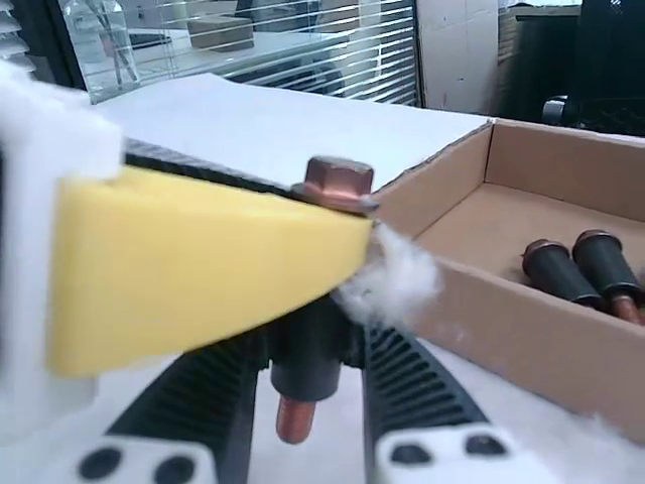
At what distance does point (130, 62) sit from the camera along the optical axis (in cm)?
73.3

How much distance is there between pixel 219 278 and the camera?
72 mm

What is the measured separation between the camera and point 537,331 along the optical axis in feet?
0.50

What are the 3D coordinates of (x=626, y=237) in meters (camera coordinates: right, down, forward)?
(0.153, -0.003, 0.239)

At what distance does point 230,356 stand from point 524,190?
239 millimetres

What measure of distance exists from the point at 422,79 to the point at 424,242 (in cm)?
95.6

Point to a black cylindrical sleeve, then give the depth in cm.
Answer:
(308,359), 11.5 cm

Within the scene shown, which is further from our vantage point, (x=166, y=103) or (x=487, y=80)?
(x=487, y=80)

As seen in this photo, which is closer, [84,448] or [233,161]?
[84,448]

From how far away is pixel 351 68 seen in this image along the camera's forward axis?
1.04m

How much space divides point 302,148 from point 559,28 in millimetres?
1243

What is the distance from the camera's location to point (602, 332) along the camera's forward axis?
137 millimetres

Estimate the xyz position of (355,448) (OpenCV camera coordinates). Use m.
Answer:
(0.007, 0.069, 0.152)

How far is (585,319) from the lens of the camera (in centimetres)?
13.9

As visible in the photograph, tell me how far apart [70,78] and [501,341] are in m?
0.68

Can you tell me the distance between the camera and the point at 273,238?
80 millimetres

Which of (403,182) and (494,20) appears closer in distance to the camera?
(403,182)

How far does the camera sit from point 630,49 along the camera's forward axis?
587 mm
